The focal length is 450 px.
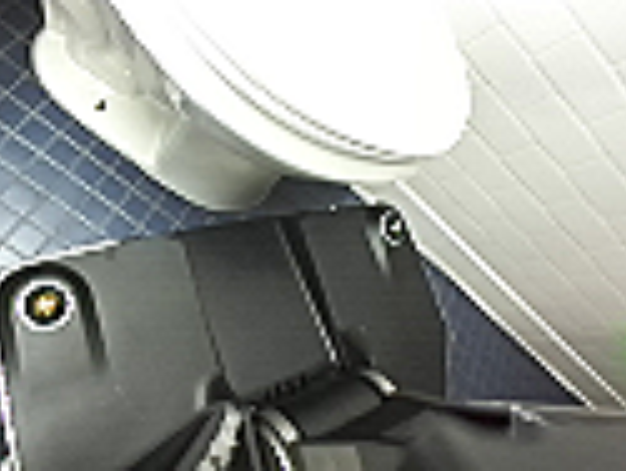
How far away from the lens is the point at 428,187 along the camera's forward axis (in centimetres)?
108.4

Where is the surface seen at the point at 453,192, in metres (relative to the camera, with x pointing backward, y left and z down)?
(-1.062, -0.322, -0.098)

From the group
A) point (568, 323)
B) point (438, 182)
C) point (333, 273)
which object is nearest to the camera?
point (333, 273)

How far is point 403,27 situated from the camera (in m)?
0.601

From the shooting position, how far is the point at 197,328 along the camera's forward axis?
1.808 feet

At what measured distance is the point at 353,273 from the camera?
0.712 meters

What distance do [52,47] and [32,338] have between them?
24.06 inches

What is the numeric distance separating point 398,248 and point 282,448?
416 millimetres

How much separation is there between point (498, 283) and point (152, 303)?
39.28 inches

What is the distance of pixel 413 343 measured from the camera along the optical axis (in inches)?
28.67

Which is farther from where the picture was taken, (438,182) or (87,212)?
(438,182)

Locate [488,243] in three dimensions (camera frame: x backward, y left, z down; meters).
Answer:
(-1.152, -0.437, 0.020)

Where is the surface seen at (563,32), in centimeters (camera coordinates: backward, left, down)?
(-69.5, -37.0, -30.1)

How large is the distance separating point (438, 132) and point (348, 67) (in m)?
0.154

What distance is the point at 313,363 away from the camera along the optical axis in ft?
2.127

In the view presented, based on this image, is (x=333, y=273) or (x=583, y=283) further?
(x=583, y=283)

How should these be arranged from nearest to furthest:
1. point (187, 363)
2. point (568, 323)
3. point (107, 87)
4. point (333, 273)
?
point (187, 363) < point (333, 273) < point (107, 87) < point (568, 323)

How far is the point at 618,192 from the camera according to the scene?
879mm

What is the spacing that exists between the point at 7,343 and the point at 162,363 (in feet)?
0.531

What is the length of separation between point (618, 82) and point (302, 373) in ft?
2.138

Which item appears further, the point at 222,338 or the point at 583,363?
the point at 583,363

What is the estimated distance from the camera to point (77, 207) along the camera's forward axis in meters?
0.777

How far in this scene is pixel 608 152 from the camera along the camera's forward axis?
0.824 m
